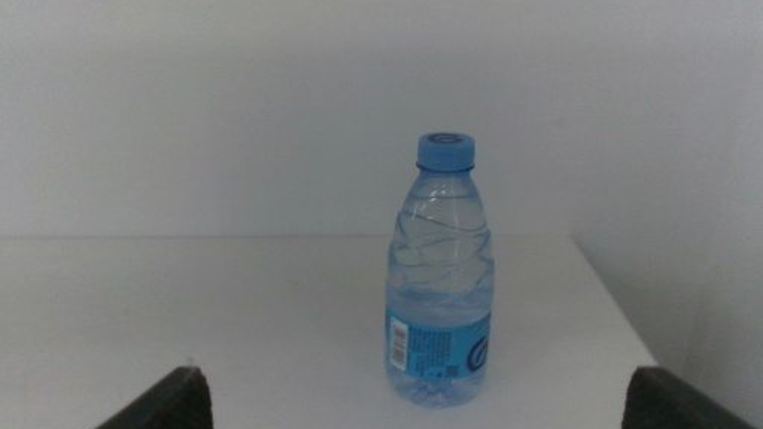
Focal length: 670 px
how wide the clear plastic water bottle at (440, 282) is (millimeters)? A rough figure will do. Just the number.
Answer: 63
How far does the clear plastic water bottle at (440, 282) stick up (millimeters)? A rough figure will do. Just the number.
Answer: 167
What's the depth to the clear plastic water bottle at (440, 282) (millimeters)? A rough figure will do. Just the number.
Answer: 393
